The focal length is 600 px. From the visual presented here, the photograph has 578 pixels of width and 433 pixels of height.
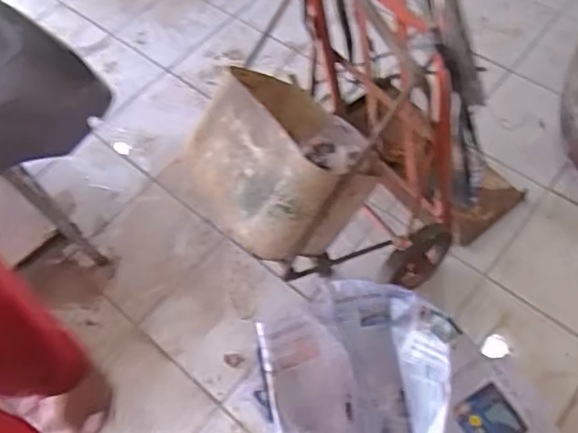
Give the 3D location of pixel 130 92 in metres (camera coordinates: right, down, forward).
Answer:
(-0.485, -0.392, 1.941)

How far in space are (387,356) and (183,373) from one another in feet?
1.531

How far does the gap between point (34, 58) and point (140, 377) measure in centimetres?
72.7

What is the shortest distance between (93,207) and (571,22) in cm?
151.9

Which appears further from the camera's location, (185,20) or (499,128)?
(185,20)

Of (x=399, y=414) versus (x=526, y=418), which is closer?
(x=526, y=418)

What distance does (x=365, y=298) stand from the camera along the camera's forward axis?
1341 millimetres

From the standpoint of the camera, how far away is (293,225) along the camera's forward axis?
106.6cm

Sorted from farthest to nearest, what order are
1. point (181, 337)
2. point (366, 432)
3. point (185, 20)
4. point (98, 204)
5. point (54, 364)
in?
point (185, 20) > point (98, 204) > point (181, 337) > point (366, 432) > point (54, 364)

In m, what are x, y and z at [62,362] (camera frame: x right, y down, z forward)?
(-0.202, 0.132, 0.601)

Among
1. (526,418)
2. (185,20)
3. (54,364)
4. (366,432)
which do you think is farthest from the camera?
(185,20)

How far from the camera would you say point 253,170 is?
3.575 ft

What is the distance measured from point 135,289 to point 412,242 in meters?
0.706

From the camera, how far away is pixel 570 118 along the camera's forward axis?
50.94 inches

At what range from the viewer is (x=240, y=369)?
1.406 metres

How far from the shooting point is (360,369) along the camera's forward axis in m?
1.349

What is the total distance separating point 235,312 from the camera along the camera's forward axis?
1.461m

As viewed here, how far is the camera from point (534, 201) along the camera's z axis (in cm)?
141.9

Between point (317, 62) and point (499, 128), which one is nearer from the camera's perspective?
point (499, 128)

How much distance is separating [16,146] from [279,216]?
1.780ft

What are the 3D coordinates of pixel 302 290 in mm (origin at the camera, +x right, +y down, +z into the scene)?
(39, 171, 1438)

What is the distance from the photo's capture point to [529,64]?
159.5cm
